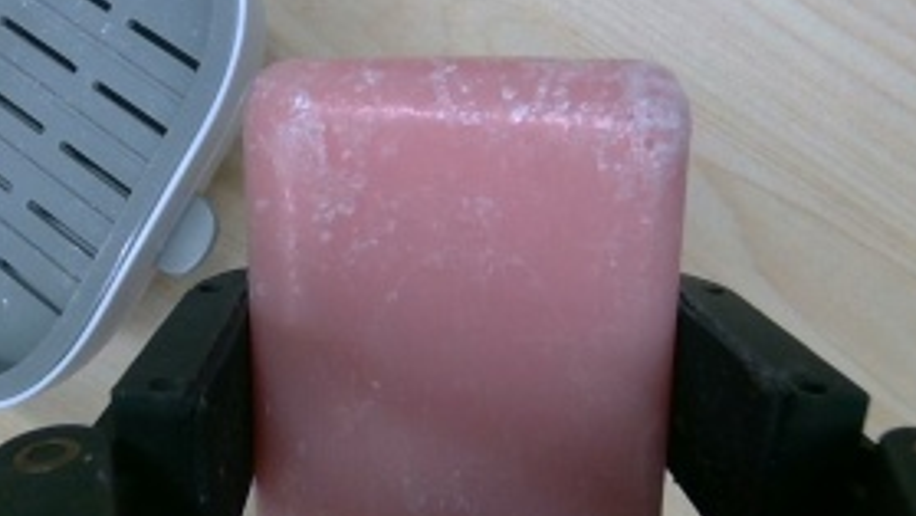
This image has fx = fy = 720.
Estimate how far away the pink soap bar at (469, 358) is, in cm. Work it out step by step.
True size ≈ 4.9 cm
Endpoints: (257, 358), (671, 358)
Apparent size = 671 − 257 = 414 px
Distance = focal length × true size / apparent size = 720 × 4.9 / 414 = 8.5 cm
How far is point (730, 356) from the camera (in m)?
0.08
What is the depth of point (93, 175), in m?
0.16
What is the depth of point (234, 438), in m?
0.08
